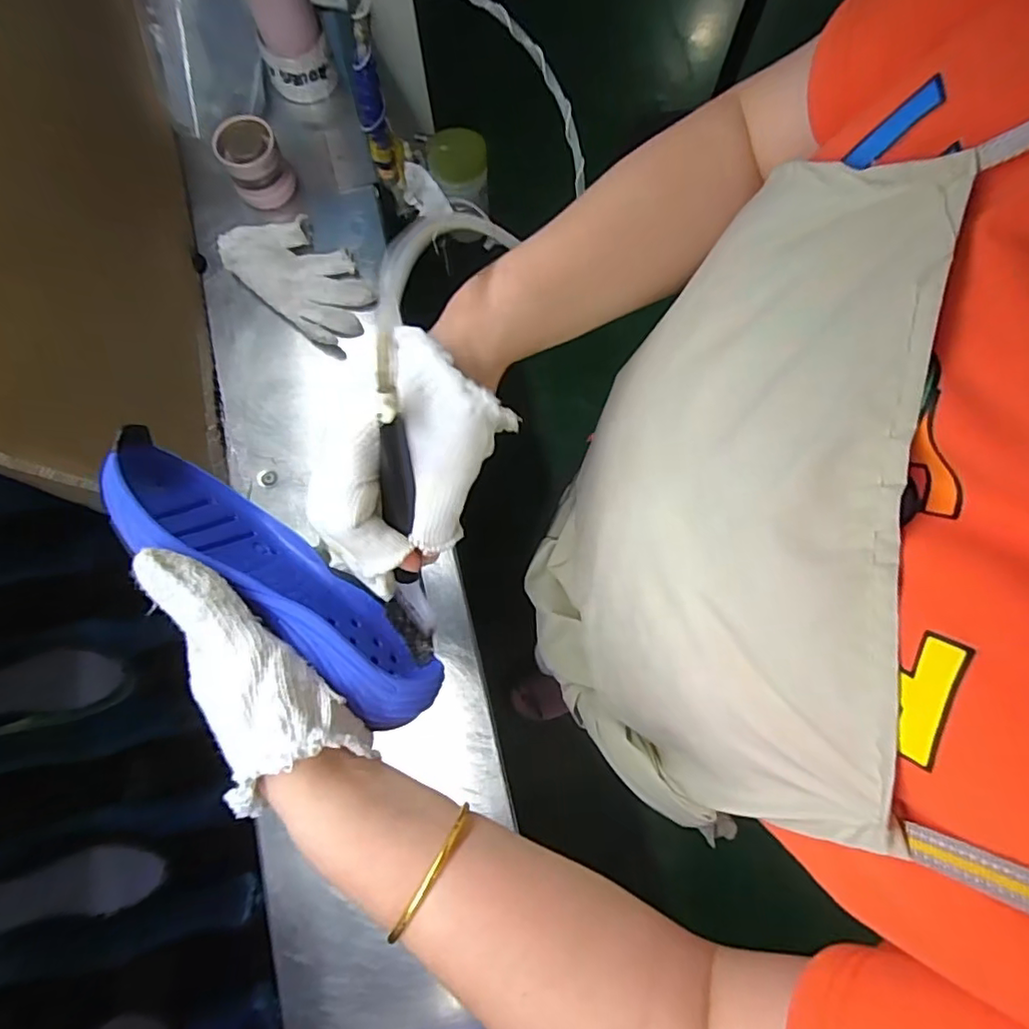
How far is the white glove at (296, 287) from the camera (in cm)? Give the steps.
Endpoints: (236, 226), (363, 332)
True span ≈ 18.4 cm
Apparent span = √((363 − 236)² + (332 − 226)²) = 165 px
Focal length ≈ 580 px
Distance from the camera = focal length × true span ÷ apparent span = 580 × 18.4 ÷ 165 = 64.7 cm
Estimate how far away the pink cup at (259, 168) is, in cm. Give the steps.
Endpoints: (227, 118), (283, 207)
True span ≈ 11.7 cm
Apparent span = √((283 − 227)² + (207 − 118)²) = 105 px
Distance from the camera = focal length × true span ÷ apparent span = 580 × 11.7 ÷ 105 = 64.6 cm
